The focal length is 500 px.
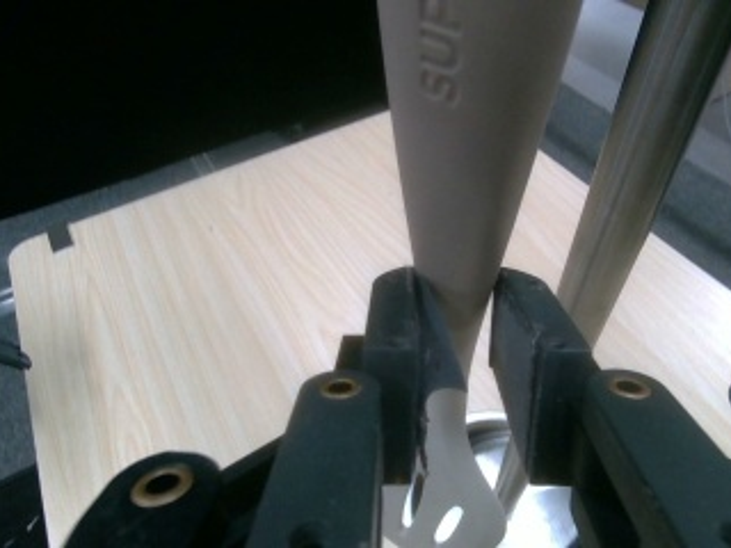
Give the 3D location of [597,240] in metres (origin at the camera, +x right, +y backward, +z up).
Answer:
(0.069, -0.142, 0.010)

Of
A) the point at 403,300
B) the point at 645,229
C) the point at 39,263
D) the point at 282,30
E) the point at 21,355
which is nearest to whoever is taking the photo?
the point at 403,300

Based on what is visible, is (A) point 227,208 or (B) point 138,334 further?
(A) point 227,208

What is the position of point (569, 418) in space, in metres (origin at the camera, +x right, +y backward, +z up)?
(0.032, -0.074, -0.022)

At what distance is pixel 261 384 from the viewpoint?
1.409ft

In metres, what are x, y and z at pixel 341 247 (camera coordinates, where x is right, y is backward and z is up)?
(-0.024, -0.524, 0.028)

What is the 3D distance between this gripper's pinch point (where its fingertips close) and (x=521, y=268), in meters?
0.413

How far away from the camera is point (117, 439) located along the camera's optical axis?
1.341 feet

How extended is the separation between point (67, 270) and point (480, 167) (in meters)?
0.559

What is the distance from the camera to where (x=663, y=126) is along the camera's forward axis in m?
0.110

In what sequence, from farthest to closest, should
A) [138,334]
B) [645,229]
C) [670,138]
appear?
[138,334] > [645,229] > [670,138]

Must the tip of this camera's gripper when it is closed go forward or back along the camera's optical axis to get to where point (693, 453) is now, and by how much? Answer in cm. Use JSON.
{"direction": "back", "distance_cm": 5.7}

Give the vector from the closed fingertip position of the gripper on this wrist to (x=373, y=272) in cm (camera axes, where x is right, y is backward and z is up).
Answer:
(-0.9, -38.9, 1.0)

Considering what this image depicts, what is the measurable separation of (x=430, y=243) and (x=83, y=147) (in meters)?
0.943

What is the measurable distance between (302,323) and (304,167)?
0.235 m

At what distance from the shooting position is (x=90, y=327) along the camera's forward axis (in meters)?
0.481

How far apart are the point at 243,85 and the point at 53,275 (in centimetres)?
48.0

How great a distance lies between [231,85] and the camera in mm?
862

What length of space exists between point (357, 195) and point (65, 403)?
13.67 inches

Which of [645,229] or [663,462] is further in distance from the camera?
[645,229]

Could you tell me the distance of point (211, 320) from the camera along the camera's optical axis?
0.475m

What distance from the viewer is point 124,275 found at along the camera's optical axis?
52.1 centimetres

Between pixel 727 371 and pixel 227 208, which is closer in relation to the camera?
pixel 727 371

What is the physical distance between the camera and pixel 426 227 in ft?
0.280

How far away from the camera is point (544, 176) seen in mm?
588

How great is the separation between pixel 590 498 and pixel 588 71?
99.57 inches

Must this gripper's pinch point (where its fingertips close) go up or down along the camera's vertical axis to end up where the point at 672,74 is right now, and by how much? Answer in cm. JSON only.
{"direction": "up", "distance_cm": 5.2}
